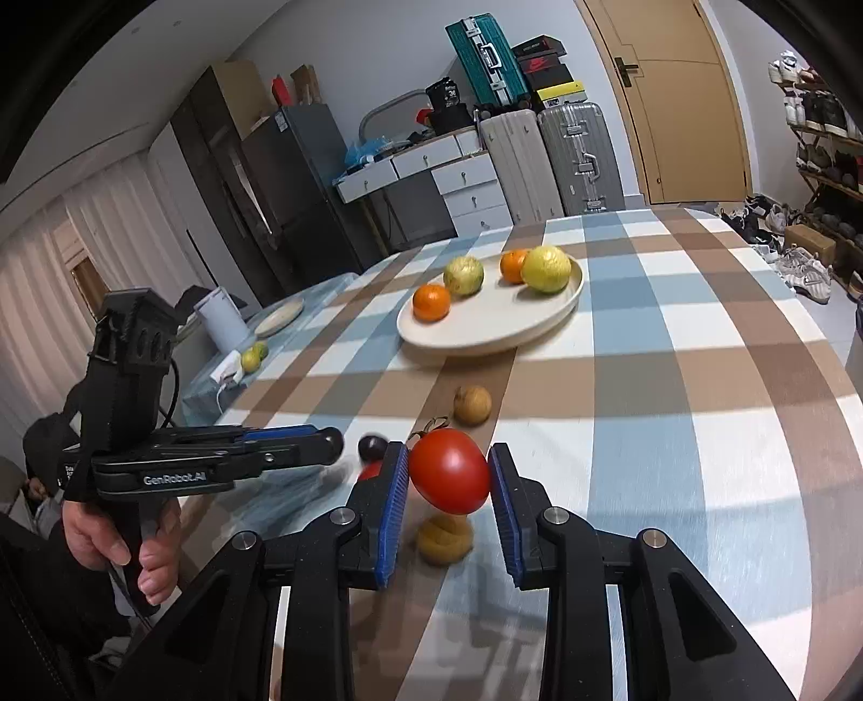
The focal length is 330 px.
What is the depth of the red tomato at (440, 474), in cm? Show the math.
Actual size ≈ 3.0 cm
Opposite edges: (417, 490), (479, 448)
Size in the image = √((479 - 417)² + (490 - 448)²) = 75 px
Depth = focal length × actual size / size in the image = 330 × 3.0 / 75 = 13.2 cm
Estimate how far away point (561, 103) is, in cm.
146.7
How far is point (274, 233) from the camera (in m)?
2.588
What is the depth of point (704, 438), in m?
0.174
